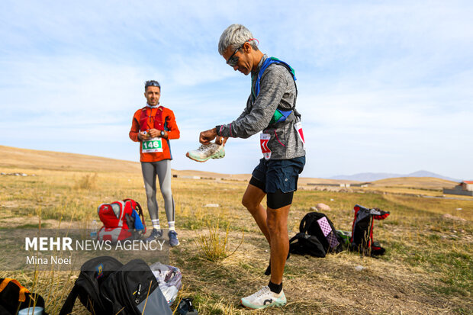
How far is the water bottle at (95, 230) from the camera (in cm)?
507.4
